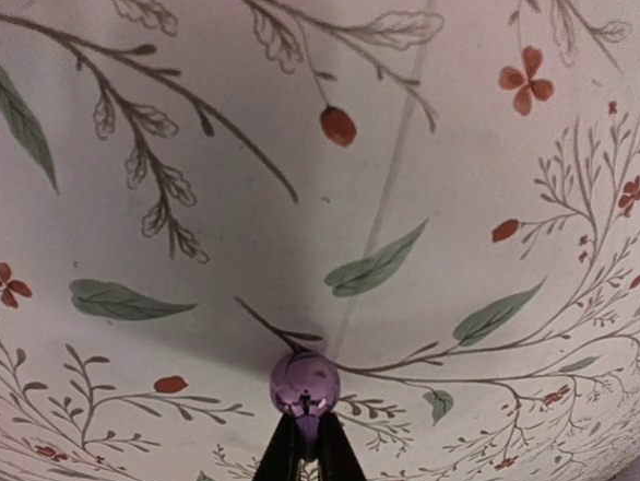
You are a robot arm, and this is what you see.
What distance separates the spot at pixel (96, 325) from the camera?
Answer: 8.2 cm
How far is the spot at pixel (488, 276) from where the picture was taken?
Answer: 9.1 cm
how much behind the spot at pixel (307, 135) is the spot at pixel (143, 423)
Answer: 4.1 cm
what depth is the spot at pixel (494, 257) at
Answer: 8.8 cm
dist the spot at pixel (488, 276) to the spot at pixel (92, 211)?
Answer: 9.6 cm
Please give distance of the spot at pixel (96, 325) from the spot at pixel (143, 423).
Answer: 4.8 cm
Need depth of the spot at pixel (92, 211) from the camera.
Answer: 6.7 cm
